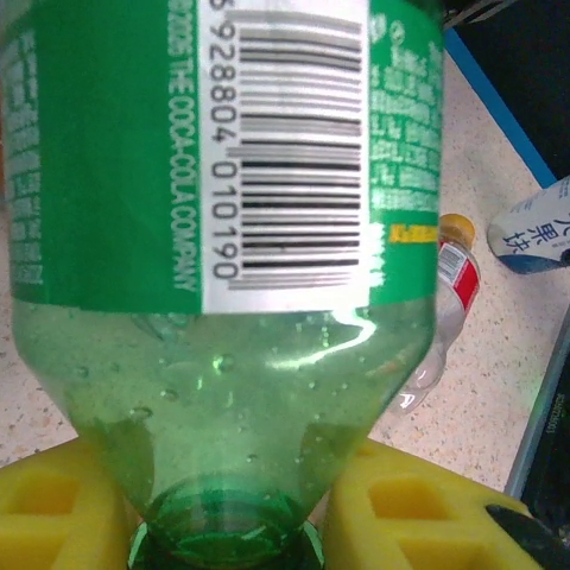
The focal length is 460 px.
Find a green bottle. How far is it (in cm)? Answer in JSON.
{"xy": [223, 160], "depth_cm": 5.3}
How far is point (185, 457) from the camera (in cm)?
6.1
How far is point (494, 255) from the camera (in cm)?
41.5
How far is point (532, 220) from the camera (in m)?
0.381
